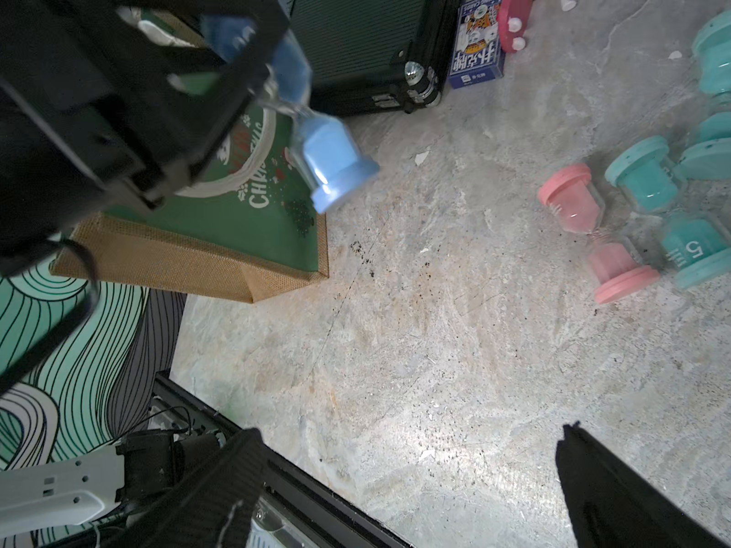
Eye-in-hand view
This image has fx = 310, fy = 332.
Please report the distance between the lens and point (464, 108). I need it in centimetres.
Roughly 35.4 cm.
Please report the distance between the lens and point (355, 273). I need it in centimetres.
Roughly 42.1 cm.
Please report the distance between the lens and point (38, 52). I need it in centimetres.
Roughly 9.7 cm.
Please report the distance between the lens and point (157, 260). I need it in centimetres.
Roughly 39.7 cm.
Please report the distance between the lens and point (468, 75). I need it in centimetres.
Roughly 34.0 cm.
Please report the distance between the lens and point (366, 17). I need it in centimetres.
Roughly 39.5 cm.
